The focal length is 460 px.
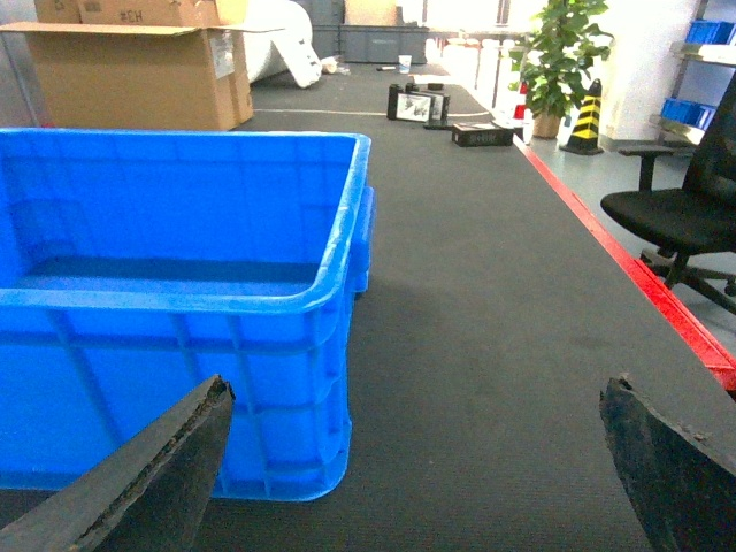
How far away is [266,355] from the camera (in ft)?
0.80

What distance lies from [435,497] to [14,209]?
55.5cm

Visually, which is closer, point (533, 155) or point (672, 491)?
point (672, 491)

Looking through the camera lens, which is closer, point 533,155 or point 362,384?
point 362,384

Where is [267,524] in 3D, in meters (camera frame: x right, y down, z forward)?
(-0.072, 0.157, 0.300)

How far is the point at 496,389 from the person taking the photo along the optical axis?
408 mm

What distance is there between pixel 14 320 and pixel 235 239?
330 millimetres

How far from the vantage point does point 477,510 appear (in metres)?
0.31

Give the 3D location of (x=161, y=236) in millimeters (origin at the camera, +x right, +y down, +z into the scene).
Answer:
(-261, -60, 557)

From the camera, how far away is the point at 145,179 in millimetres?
520

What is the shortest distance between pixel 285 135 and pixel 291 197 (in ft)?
0.23

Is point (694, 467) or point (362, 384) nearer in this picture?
point (694, 467)

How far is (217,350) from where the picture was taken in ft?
0.79

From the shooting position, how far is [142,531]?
0.228 ft

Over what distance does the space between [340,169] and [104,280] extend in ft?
1.01

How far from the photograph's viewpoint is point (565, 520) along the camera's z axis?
0.31 metres

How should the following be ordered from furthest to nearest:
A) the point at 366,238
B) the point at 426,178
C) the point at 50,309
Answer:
the point at 426,178
the point at 366,238
the point at 50,309

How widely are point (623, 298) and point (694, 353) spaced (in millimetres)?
105

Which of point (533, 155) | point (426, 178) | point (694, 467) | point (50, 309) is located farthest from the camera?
point (533, 155)

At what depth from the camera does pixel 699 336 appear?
0.49 meters

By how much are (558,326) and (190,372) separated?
0.38 metres

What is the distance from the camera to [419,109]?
1356 mm

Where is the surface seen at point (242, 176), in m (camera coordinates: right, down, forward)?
(-0.150, -0.122, 0.512)
